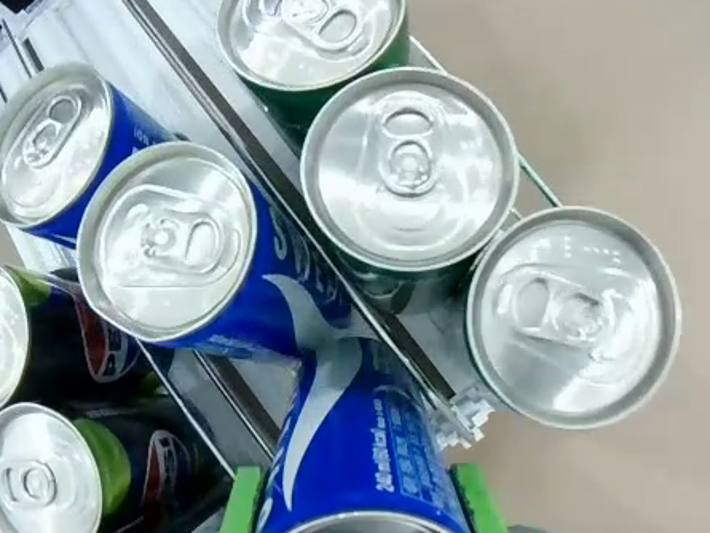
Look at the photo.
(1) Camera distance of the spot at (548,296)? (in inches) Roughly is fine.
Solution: 5
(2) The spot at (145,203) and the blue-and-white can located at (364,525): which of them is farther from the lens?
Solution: spot at (145,203)
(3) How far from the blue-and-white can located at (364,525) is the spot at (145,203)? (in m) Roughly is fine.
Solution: 0.09
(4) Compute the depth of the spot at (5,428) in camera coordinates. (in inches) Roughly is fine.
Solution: 6
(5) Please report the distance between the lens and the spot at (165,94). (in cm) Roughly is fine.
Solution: 30
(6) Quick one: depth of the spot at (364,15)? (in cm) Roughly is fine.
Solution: 14
